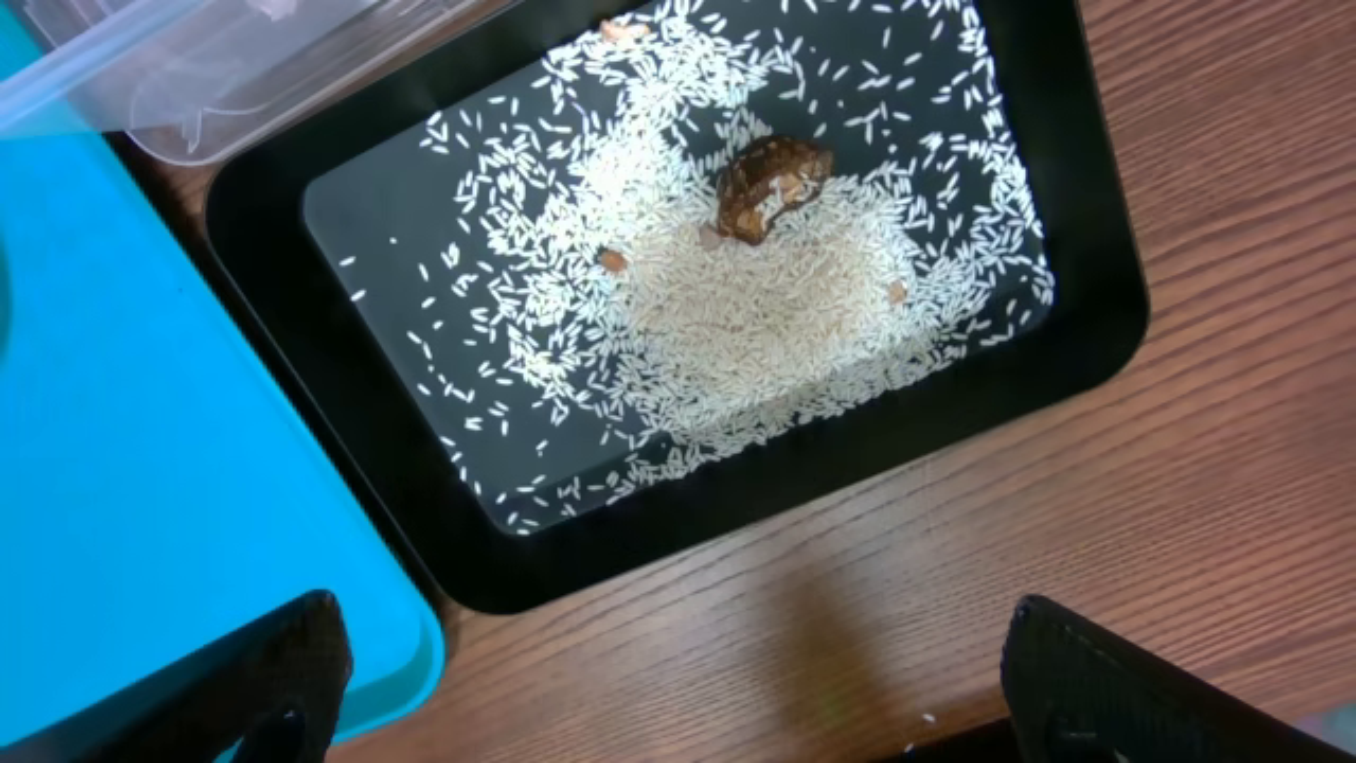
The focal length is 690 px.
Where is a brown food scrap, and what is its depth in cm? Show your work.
Position in the image: (774, 179)
Endpoints: (716, 225), (814, 144)
Size in the image = √((814 - 716)² + (225 - 144)²) = 127 px
Physical size ≈ 4.1 cm
Distance from the camera = focal length · physical size / size in the image = 690 · 4.1 / 127 = 22.3 cm
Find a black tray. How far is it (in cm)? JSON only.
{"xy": [496, 571], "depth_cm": 28.6}
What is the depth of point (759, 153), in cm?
22.6
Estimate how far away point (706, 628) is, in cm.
31.8
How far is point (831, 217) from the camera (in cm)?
25.3
